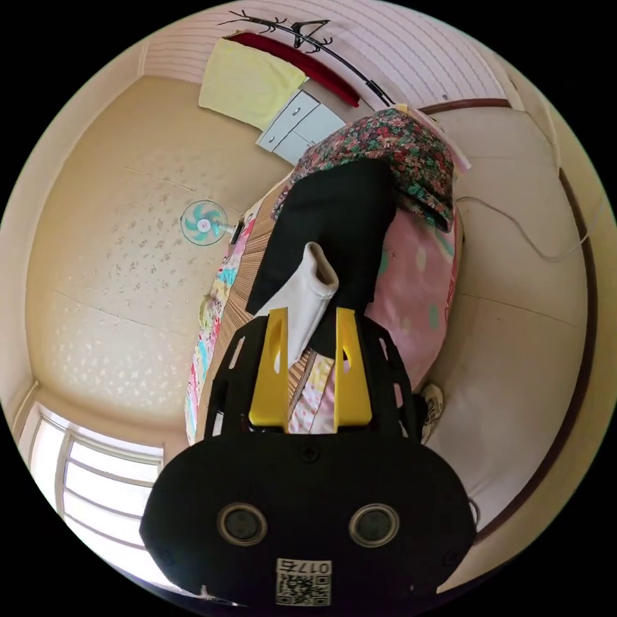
Input: Which lies at the greater depth: point x=213, y=367 or point x=232, y=213? Answer in a sentence.
Output: Between point x=213, y=367 and point x=232, y=213, the object deeper in the scene is point x=232, y=213.
Input: Find the depth of point x=223, y=198. Answer in a sentence.
Output: Seen from the camera, point x=223, y=198 lies at a depth of 1.53 m.
Input: What's the range from the camera to point x=222, y=249? Answer in a sentence.
Output: The estimated depth of point x=222, y=249 from the camera is 1.69 m.
Input: how far away is point x=180, y=192 from the camera in this shot
Answer in a sentence.
Output: In this image, the depth of point x=180, y=192 is roughly 1.28 m.
